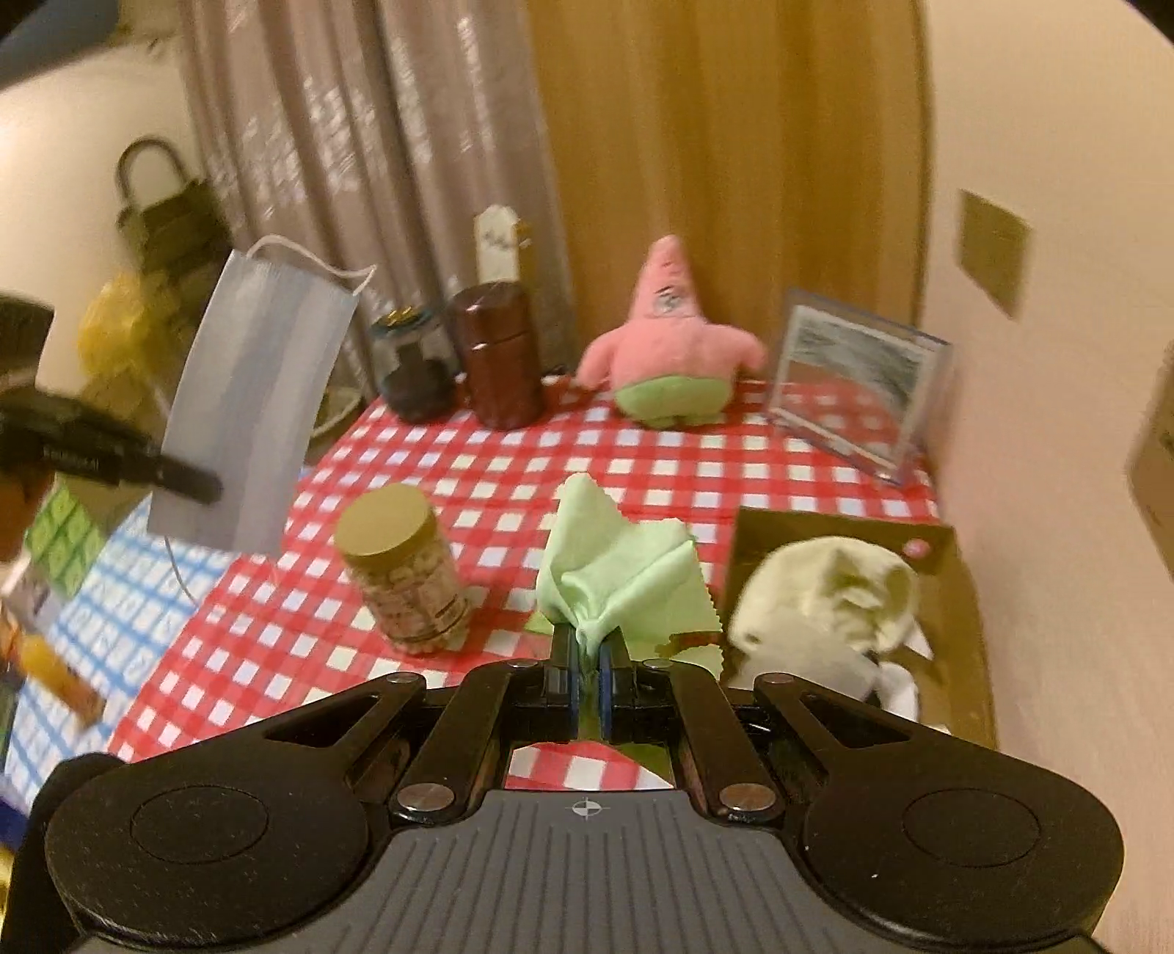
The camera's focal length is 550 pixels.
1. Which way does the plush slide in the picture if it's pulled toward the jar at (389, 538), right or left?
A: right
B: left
B
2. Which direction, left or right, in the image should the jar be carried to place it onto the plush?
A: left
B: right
B
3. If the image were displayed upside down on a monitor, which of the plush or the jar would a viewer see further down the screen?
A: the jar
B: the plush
B
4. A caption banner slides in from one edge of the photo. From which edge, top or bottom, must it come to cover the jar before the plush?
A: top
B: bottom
B
